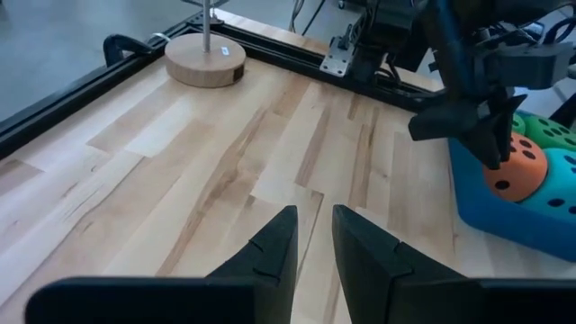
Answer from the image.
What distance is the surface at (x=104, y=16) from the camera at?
248.0 cm
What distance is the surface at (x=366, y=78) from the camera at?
56.9 cm
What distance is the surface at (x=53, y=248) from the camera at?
27.5 cm
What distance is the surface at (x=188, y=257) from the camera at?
29.4 cm
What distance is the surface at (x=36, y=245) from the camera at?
27.5 cm
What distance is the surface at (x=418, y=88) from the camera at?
60.4 cm
